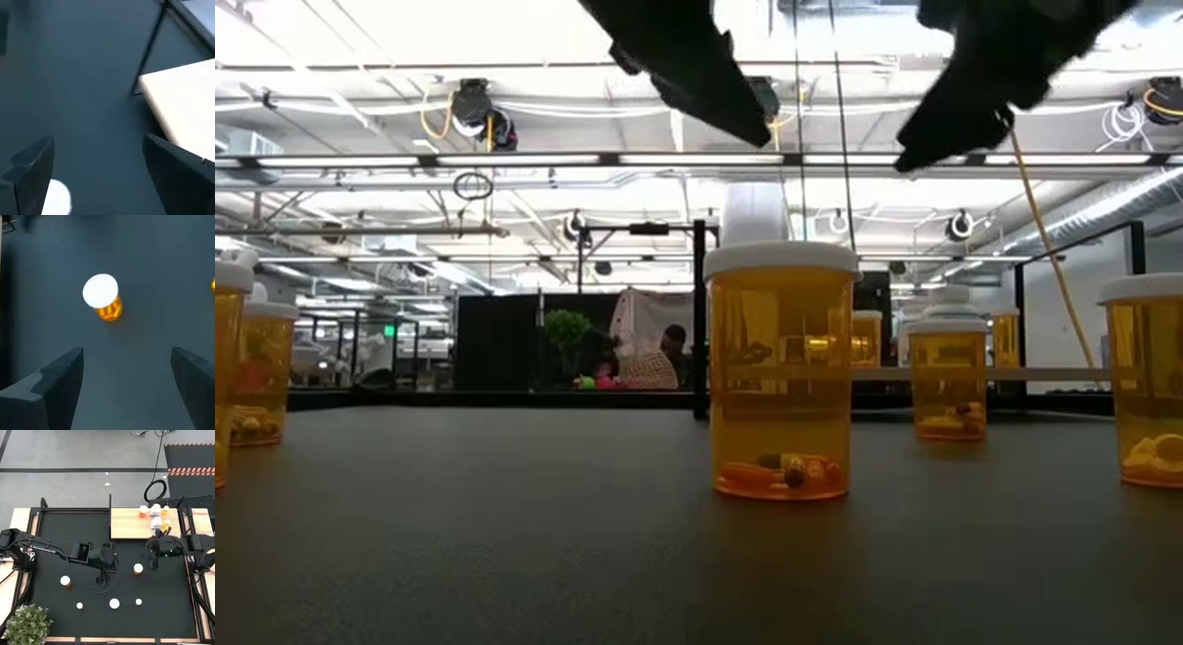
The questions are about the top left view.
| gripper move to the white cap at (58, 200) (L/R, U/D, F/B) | left 33 millimetres / down 107 millimetres / forward 61 millimetres |
